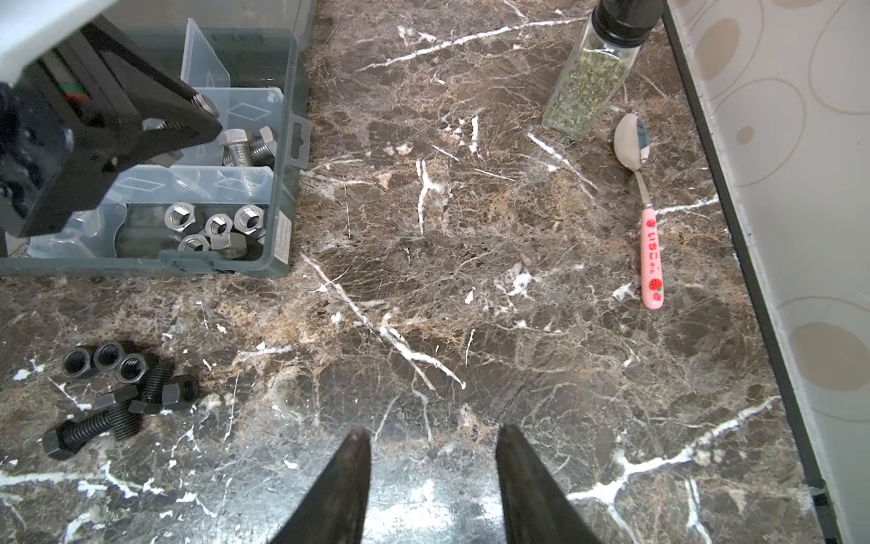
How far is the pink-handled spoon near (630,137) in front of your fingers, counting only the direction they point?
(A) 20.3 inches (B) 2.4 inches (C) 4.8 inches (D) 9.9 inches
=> D
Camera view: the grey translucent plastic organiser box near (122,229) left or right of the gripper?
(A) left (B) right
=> A
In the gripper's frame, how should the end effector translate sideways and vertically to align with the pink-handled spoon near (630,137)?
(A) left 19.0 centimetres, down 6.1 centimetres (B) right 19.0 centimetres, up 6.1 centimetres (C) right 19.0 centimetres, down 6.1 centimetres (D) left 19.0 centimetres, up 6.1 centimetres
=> B
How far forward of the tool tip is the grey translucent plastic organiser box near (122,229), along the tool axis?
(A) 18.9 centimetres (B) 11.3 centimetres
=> A
